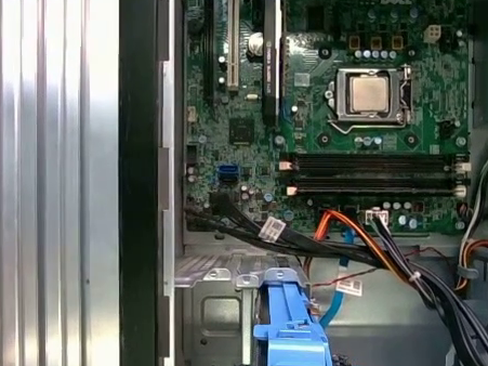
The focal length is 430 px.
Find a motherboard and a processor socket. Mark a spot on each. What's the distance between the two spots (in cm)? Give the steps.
Motherboard: at (329, 59), depth ~ 36.7 cm
Processor socket: at (367, 97), depth ~ 36.3 cm
Difference in the image plane ~ 4.7 cm
Depth difference = 36.7 - 36.3 = 0.4 cm
Total distance = sqrt(difference in the image plane**2 + depth difference**2) = sqrt(4.7**2 + 0.4**2) = 4.7 cm
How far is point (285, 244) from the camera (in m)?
0.31
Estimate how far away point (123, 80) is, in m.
0.21
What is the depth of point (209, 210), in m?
0.36
